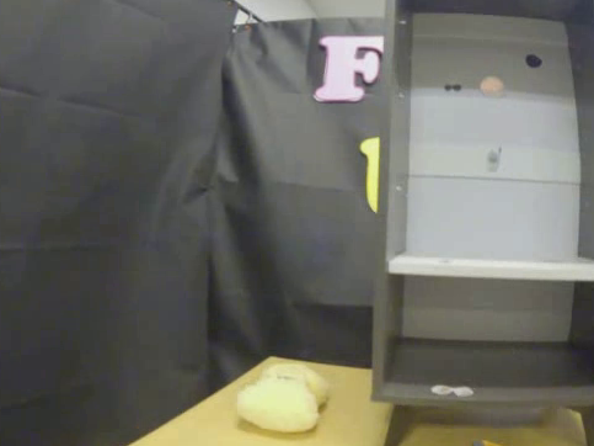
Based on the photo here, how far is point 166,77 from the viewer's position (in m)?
1.353

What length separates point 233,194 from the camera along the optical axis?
150.6 cm

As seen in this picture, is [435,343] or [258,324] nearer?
[435,343]

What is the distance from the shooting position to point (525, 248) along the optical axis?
2.332ft

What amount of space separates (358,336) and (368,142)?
80.6cm

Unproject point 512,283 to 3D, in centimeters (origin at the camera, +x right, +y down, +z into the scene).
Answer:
(44.5, 14.2, 72.0)

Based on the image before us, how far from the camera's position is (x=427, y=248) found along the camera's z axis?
78.3cm

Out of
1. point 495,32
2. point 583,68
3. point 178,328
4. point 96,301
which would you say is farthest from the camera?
point 178,328

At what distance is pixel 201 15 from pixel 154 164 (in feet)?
2.715

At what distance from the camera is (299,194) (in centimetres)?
144.2

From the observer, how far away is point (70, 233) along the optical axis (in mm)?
1003

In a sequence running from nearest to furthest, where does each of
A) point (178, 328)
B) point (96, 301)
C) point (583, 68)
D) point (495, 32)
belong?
point (583, 68) < point (495, 32) < point (96, 301) < point (178, 328)

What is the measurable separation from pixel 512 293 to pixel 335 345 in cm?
74.7

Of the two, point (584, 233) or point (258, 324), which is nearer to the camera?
point (584, 233)

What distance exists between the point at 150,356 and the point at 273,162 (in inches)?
35.78

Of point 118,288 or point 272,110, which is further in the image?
point 272,110

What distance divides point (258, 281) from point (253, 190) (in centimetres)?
38.6

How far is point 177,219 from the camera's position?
4.531 feet

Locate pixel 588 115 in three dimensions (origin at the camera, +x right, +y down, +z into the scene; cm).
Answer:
(56.0, -25.9, 59.5)

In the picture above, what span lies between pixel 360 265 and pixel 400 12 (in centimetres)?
94.2

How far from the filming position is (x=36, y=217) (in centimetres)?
90.6

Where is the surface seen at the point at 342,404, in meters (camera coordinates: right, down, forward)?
(0.086, 0.449, 0.773)

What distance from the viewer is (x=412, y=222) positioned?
0.794 metres
